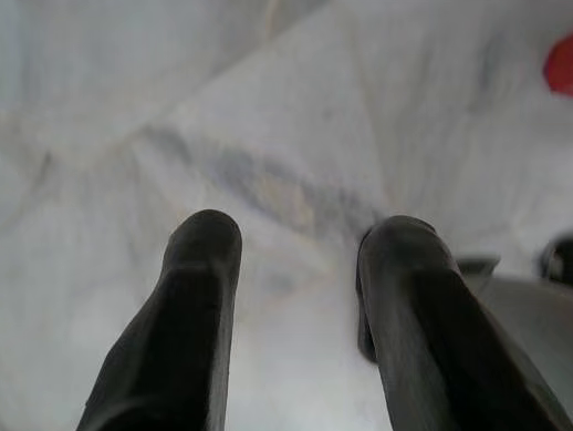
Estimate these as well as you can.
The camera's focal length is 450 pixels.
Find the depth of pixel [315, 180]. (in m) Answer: 0.647 m
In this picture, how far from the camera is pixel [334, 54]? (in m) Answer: 0.635 m
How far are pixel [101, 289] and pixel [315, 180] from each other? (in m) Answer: 0.366 m
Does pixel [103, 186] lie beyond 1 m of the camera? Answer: nope
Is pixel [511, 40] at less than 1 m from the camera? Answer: yep
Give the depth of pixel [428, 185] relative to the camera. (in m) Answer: 0.640 m
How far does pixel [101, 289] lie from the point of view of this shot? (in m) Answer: 0.678 m
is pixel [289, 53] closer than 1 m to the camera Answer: yep
